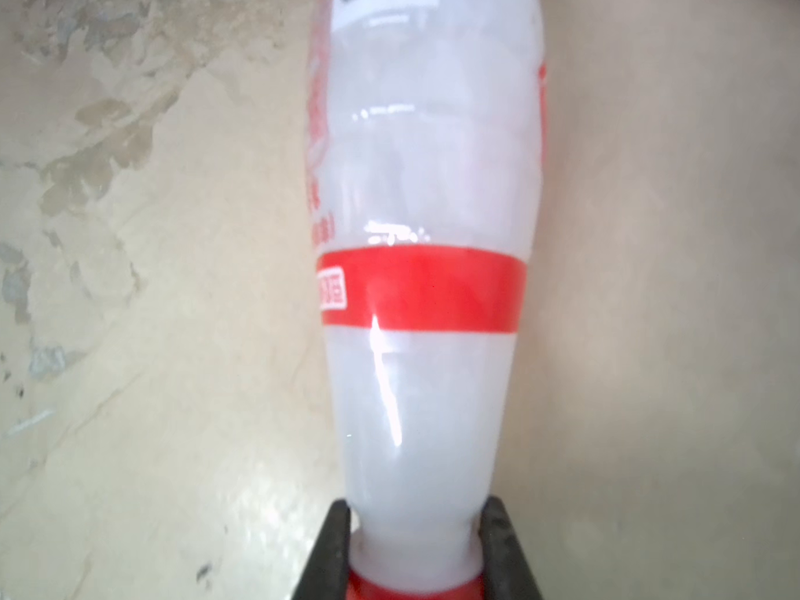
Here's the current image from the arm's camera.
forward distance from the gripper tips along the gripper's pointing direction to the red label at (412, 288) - 0.9 centimetres.
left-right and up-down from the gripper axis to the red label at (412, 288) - 0.0 centimetres to the left; 5.7 centimetres up.
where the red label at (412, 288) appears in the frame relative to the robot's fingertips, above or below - Above.
